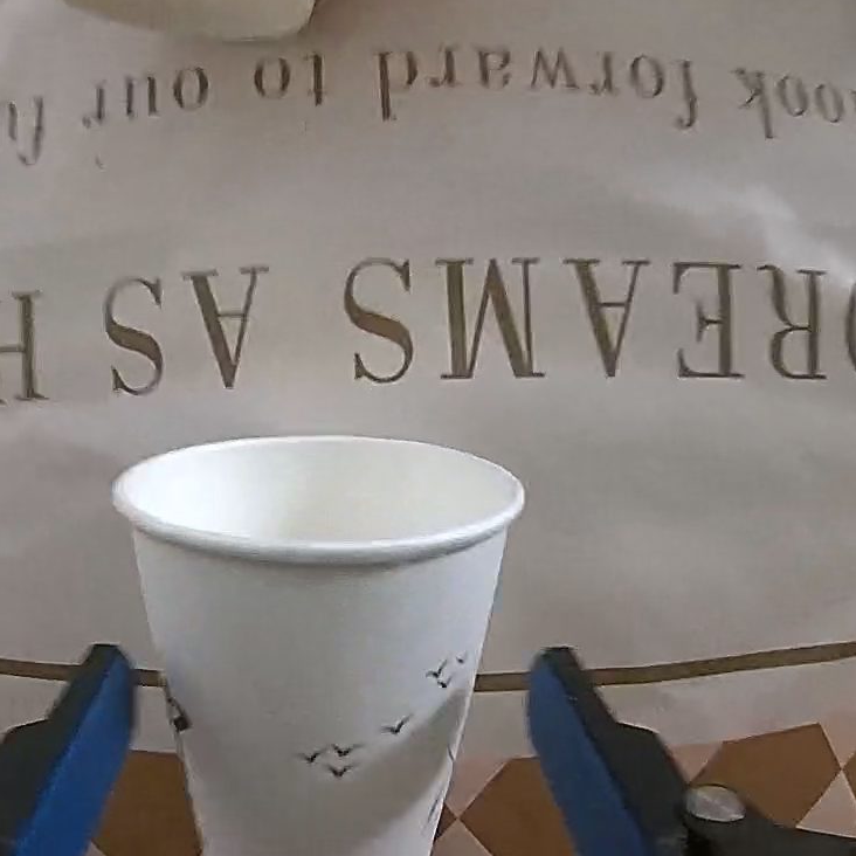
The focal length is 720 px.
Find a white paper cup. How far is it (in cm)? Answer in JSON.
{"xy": [318, 582], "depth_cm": 9.4}
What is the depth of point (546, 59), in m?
0.150
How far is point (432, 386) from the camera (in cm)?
16.2
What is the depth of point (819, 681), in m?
0.160
